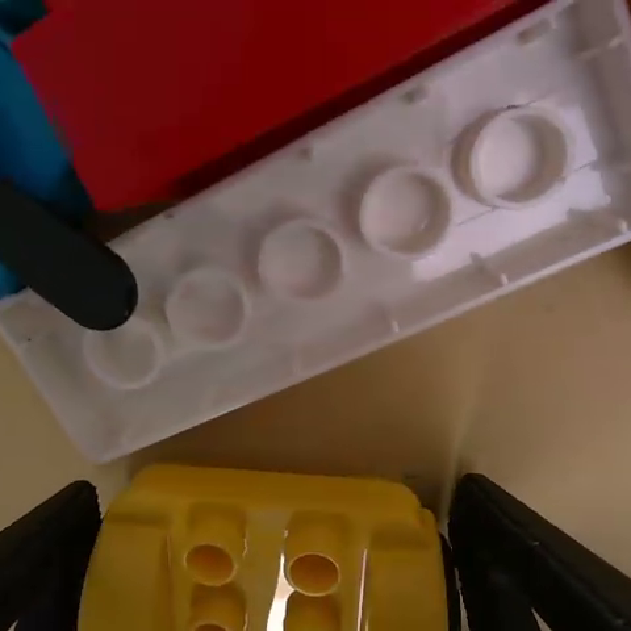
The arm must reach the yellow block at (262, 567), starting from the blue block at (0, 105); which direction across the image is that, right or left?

right

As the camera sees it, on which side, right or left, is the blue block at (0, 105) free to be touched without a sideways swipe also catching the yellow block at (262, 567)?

left

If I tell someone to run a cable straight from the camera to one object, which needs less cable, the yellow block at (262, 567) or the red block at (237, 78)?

the red block

